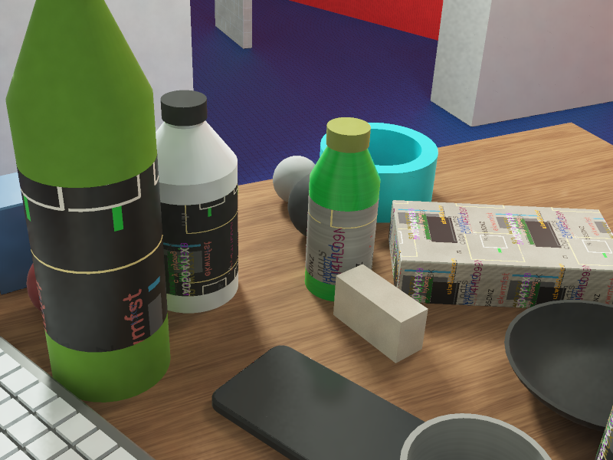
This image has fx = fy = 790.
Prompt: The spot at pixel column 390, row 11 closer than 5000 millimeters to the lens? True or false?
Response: true

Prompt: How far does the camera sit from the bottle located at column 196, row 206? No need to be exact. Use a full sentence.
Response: Along the camera's viewing axis, the bottle located at column 196, row 206 is 519 millimeters out.

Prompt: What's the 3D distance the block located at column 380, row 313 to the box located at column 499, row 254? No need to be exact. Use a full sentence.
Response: The distance separating the block located at column 380, row 313 and the box located at column 499, row 254 is roughly 114 millimeters.

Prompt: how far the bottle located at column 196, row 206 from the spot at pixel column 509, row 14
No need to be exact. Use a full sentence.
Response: The distance of the bottle located at column 196, row 206 from the spot at pixel column 509, row 14 is about 1912 millimeters.

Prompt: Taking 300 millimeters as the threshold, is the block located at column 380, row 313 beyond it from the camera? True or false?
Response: true

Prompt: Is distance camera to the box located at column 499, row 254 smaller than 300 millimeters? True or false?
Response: false

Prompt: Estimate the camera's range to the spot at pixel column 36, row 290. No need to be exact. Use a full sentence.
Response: Relative to the camera, the spot at pixel column 36, row 290 sits at a depth of 524 millimeters.

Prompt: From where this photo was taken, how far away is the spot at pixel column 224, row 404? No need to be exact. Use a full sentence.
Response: Measured from the camera, the spot at pixel column 224, row 404 is 475 millimeters away.

